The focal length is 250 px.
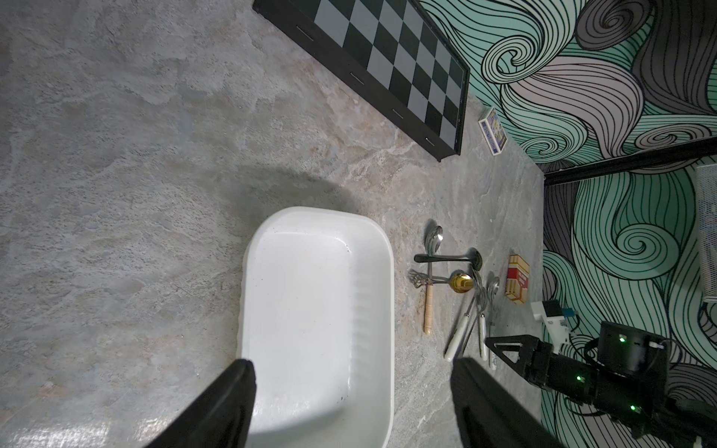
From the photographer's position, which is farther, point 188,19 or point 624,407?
point 624,407

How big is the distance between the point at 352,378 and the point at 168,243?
25.1 centimetres

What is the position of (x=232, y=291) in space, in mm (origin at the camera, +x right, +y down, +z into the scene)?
(-121, 59, 249)

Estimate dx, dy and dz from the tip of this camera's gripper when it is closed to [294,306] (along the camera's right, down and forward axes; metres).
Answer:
(-0.067, 0.033, 0.186)

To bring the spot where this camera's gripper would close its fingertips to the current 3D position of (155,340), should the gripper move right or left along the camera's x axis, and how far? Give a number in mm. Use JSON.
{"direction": "left", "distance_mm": 168}

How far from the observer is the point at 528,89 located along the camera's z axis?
22.98 inches

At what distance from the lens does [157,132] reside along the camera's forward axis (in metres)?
0.22

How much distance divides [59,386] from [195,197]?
157 mm

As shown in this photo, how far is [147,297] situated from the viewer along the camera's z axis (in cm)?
21.1

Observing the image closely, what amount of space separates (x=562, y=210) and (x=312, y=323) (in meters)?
0.94

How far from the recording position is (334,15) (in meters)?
0.30

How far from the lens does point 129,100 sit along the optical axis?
21.4 cm

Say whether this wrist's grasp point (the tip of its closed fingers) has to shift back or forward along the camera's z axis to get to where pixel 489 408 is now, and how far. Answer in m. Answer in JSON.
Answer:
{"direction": "back", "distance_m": 0.025}

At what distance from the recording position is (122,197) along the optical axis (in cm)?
20.6

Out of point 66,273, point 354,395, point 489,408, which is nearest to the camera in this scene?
point 489,408

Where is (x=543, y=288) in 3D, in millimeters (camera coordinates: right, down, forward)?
(619, 185, 820)

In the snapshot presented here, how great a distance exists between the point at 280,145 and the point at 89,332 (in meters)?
0.22

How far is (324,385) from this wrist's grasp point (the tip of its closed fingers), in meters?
0.24

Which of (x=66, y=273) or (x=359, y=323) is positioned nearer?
(x=66, y=273)

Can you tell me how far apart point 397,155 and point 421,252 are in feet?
0.52

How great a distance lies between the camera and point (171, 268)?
22.1 cm

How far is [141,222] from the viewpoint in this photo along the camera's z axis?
0.21 metres

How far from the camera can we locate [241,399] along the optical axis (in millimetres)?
83

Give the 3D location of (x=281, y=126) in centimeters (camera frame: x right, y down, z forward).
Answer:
(-8.5, -11.0, 29.2)

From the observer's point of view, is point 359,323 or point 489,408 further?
point 359,323

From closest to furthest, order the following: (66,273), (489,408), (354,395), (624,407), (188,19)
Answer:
(489,408) → (66,273) → (188,19) → (354,395) → (624,407)

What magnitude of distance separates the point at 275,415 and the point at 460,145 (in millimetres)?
454
